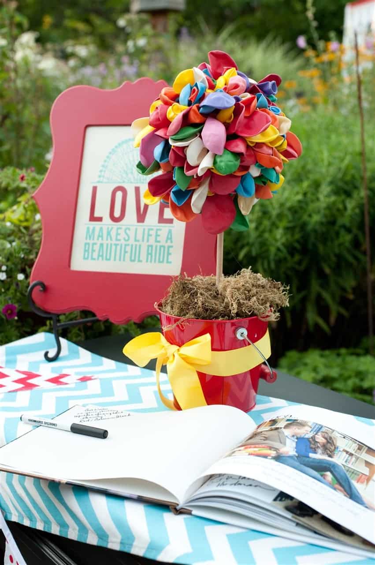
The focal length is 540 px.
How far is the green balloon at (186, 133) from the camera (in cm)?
83.9
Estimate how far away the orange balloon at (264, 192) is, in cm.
94.3
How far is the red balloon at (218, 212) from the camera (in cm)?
92.1
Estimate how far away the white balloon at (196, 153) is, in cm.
83.9
